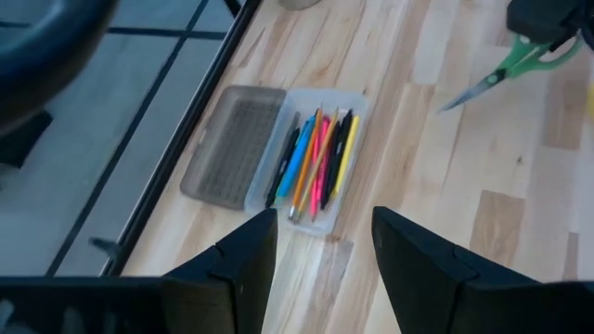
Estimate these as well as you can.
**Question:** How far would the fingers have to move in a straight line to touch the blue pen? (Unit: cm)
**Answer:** 35.1 cm.

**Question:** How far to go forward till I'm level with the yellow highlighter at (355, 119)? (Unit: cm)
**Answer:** 36.4 cm.

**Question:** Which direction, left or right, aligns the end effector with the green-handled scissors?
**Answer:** Right.

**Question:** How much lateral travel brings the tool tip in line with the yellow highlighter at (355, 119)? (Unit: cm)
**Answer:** 7.5 cm to the right.

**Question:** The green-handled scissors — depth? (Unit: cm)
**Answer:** 36.2 cm.

